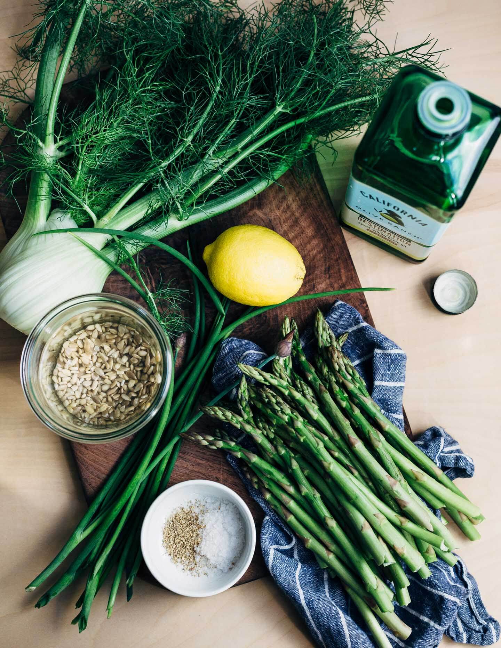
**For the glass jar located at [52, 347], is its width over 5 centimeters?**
Yes.

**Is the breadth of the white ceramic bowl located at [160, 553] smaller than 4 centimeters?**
No.

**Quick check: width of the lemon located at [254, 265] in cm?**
About 6.1 centimeters.

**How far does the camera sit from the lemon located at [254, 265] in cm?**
About 54.3 centimeters.

